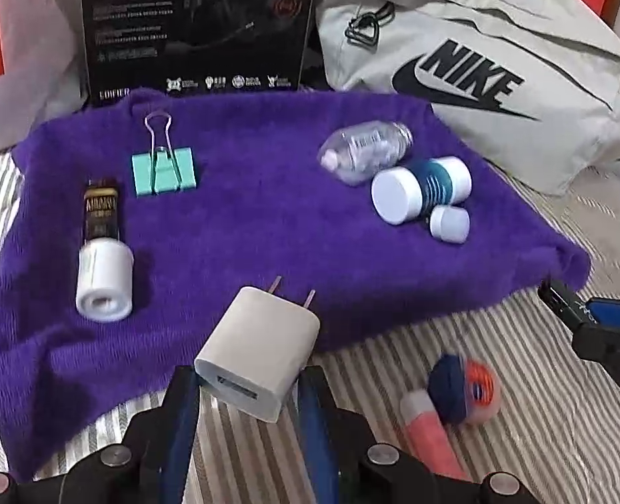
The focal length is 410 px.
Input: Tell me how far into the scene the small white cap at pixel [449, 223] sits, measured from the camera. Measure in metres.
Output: 0.262m
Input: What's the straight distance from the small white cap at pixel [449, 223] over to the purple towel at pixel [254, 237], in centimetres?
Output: 12.8cm
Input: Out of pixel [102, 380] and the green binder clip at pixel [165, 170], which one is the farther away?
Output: The green binder clip at pixel [165, 170]
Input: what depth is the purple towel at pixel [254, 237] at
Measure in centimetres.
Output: 24.4cm
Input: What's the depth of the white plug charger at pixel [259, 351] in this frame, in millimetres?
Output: 102mm
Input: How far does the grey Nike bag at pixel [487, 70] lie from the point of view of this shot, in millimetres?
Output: 324mm
